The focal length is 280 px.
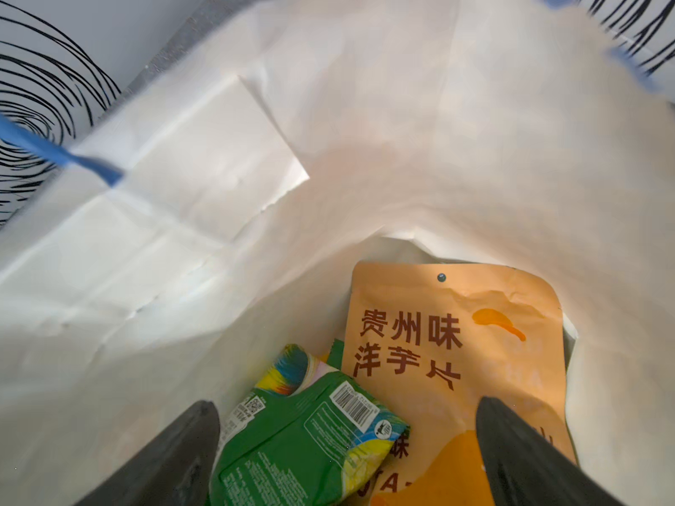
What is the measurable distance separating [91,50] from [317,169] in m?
0.54

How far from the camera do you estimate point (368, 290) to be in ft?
0.83

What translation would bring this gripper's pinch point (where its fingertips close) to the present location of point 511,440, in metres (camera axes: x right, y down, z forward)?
(0.044, -0.004, -0.021)

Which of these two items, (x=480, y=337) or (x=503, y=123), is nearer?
(x=503, y=123)

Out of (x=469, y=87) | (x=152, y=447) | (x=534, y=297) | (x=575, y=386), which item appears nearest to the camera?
(x=152, y=447)

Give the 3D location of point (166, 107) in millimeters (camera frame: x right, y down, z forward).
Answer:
(-42, -34, 72)

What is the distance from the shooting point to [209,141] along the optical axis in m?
0.08

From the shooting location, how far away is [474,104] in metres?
0.10

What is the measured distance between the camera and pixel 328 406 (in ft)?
0.64

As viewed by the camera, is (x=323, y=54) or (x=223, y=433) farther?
(x=223, y=433)

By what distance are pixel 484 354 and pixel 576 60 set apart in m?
0.18

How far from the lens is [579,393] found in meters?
0.18

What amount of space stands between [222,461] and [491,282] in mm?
224

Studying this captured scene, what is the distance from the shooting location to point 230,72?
72 millimetres

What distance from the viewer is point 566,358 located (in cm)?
20.4

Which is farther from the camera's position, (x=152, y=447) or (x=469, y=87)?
(x=469, y=87)

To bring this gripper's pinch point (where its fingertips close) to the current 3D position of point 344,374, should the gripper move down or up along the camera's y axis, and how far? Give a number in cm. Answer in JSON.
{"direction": "down", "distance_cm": 3.4}

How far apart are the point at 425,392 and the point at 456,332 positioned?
0.05 m

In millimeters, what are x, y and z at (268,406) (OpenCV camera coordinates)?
(-49, 102, 203)

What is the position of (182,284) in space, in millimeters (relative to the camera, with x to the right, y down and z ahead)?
(-60, 11, 111)

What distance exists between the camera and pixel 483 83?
95mm

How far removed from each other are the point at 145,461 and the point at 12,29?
559mm

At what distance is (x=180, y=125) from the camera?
0.244 ft

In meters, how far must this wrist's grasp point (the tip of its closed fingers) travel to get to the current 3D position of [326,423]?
0.11

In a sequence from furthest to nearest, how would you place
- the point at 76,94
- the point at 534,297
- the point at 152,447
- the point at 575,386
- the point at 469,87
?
the point at 76,94
the point at 534,297
the point at 575,386
the point at 469,87
the point at 152,447

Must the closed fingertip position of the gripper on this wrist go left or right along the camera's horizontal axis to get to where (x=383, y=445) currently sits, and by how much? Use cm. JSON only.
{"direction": "right", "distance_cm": 2.7}

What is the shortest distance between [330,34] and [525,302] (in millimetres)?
222
